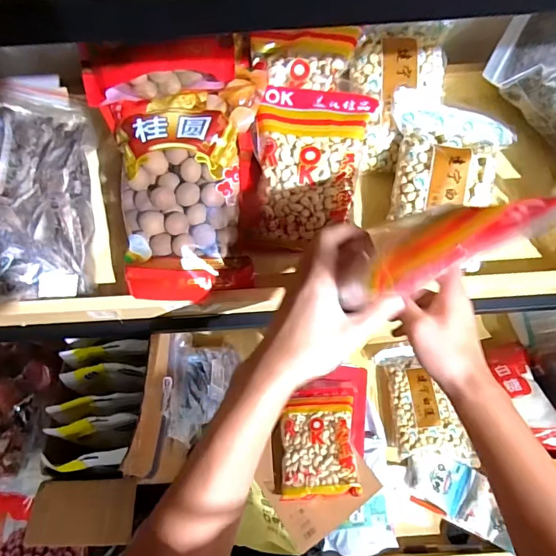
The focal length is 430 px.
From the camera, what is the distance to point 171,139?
472 millimetres

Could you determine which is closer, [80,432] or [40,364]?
[80,432]

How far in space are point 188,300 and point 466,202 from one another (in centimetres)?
34.8

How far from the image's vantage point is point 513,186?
1.956ft

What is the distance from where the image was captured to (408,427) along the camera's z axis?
782mm

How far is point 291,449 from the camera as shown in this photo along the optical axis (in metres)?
0.751

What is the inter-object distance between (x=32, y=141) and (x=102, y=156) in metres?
0.096

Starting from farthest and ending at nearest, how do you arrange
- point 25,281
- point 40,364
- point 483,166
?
1. point 40,364
2. point 483,166
3. point 25,281

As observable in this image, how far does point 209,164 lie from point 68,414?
0.434 metres

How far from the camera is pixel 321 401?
2.628 feet

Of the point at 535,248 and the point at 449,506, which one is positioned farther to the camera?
the point at 449,506

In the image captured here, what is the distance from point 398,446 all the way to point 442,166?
51.4 centimetres

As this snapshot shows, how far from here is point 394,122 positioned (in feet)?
1.809

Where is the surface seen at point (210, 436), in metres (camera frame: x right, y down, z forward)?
(-0.056, 0.132, 0.350)

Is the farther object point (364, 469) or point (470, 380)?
point (364, 469)

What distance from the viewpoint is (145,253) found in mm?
482

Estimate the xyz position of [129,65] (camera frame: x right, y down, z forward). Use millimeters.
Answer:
(-154, -220, 444)

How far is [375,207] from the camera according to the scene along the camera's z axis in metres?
0.601

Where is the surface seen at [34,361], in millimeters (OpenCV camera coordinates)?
(-413, 142, 710)

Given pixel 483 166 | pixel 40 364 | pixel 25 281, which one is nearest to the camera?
pixel 25 281

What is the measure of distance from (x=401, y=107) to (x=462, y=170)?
0.367 feet

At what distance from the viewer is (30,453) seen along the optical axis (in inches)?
27.38

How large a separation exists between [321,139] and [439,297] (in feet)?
0.821
